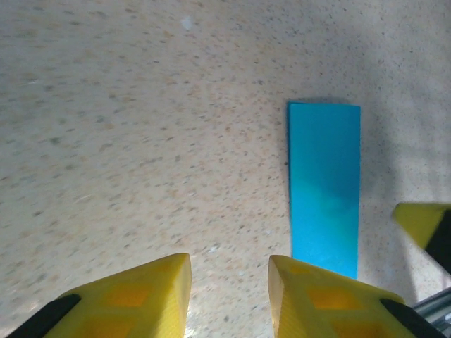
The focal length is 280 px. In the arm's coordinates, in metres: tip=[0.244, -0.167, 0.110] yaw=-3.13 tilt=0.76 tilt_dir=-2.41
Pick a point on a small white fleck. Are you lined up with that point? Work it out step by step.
Small white fleck: pixel (185, 21)
Going straight down, the gripper lands at: (138, 221)
Gap right in the picture ≈ 0.032 m
Gap up in the picture ≈ 0.137 m
Picture right, in the arm's axes = (cos(yaw), sin(yaw)) = (cos(-3.13), sin(-3.13)) = (-1.000, -0.012)
Picture up, in the arm's axes = (-sin(yaw), cos(yaw)) = (0.012, -1.000)
Move = gap right × picture right + gap up × picture up = 0.032 × (-1.000, -0.012) + 0.137 × (0.012, -1.000) = (-0.030, -0.137) m
Goal = tip + move = (0.244, -0.167) + (-0.030, -0.137) = (0.214, -0.304) m
Length of the move = √((-0.030)² + (-0.137)²) = 0.140 m
Lined up (within 0.02 m)? 0.140 ≥ 0.02, so no
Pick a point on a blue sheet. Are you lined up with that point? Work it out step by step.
Blue sheet: pixel (323, 130)
Going straight down, the gripper lands at: (138, 221)
Gap right in the picture ≈ 0.180 m
Gap up in the picture ≈ 0.072 m
Picture right, in the arm's axes = (cos(yaw), sin(yaw)) = (cos(-3.13), sin(-3.13)) = (-1.000, -0.012)
Picture up, in the arm's axes = (-sin(yaw), cos(yaw)) = (0.012, -1.000)
Move = gap right × picture right + gap up × picture up = 0.180 × (-1.000, -0.012) + 0.072 × (0.012, -1.000) = (-0.179, -0.074) m
Goal = tip + move = (0.244, -0.167) + (-0.179, -0.074) = (0.065, -0.241) m
Length of the move = √((-0.179)² + (-0.074)²) = 0.194 m
Lined up (within 0.02 m)? 0.194 ≥ 0.02, so no
